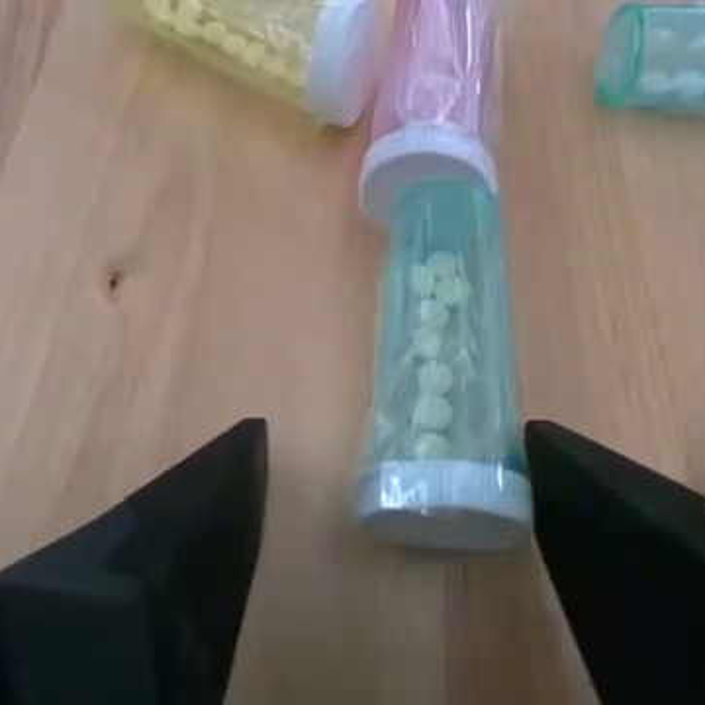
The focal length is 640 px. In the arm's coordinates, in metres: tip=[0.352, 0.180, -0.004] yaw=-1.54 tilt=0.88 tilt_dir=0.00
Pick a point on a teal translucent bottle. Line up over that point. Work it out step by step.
Teal translucent bottle: pixel (439, 353)
Spot straight below the gripper: (404, 458)
Error right in the image: about 0.004 m
Error up in the image: about 0.011 m
Image right, in the arm's axes = (cos(yaw), sin(yaw)) = (cos(-1.54), sin(-1.54)) = (0.031, -1.000)
Image up, in the arm's axes = (-sin(yaw), cos(yaw)) = (1.000, 0.031)
Move = error right * image right + error up * image up = 0.004 * (0.031, -1.000) + 0.011 * (1.000, 0.031) = (0.011, -0.004) m
Goal = tip + move = (0.352, 0.180) + (0.011, -0.004) = (0.363, 0.176) m
Distance to move = sqrt(0.011^2 + (-0.004)^2) = 0.012 m
Lined up before the move (within 0.02 m)? 0.012 < 0.02, so yes
